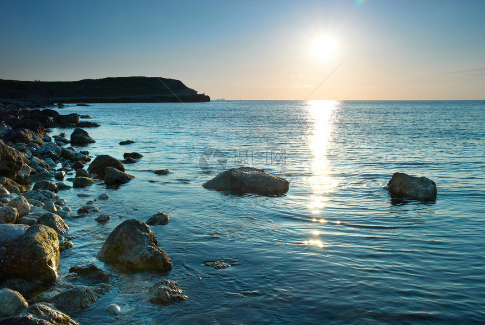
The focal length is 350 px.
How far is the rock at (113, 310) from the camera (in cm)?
528.5
